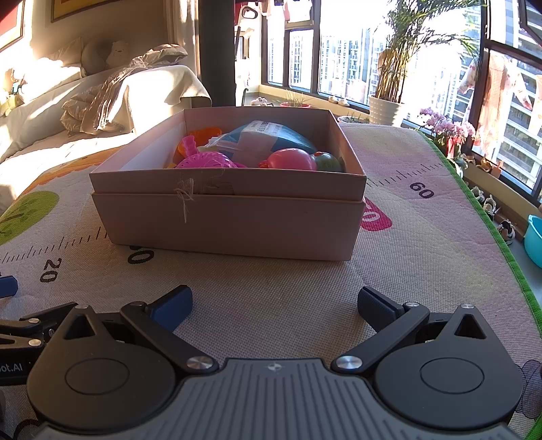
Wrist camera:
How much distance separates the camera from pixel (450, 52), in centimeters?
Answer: 123 cm
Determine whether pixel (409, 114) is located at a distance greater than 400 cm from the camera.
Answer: no
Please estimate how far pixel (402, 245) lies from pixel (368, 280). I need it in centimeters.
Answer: 6 cm
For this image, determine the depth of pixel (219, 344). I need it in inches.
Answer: 5 in
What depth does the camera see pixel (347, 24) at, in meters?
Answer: 2.09 m
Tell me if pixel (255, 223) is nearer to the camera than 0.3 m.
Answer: yes
